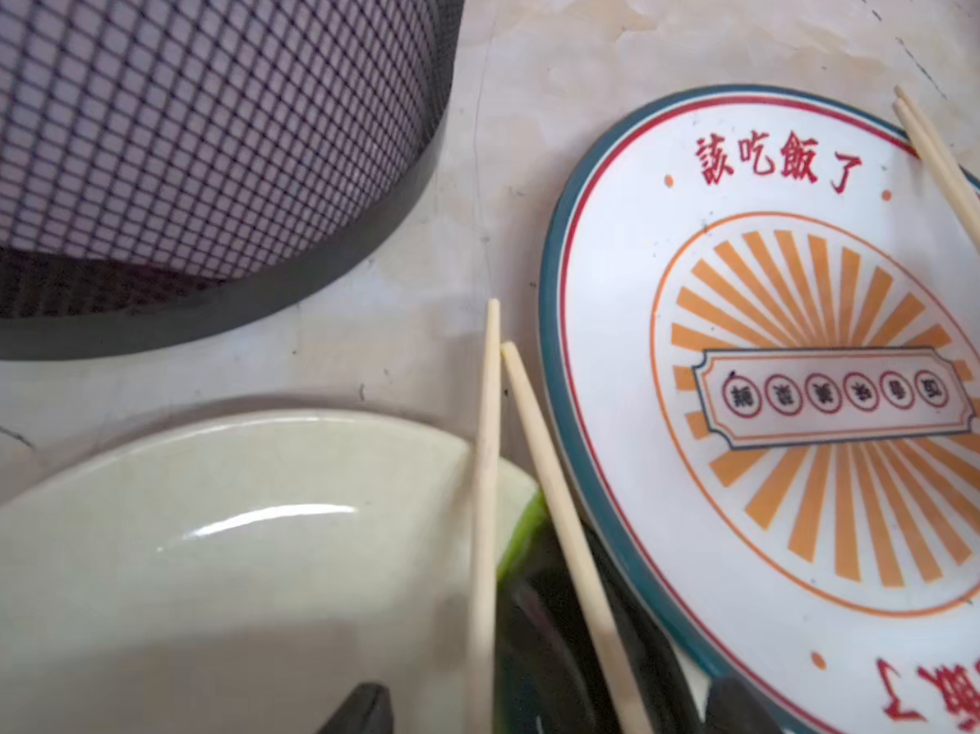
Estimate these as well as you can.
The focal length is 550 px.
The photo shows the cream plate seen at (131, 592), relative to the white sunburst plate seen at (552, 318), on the left.
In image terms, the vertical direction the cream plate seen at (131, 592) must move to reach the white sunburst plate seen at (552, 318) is up.
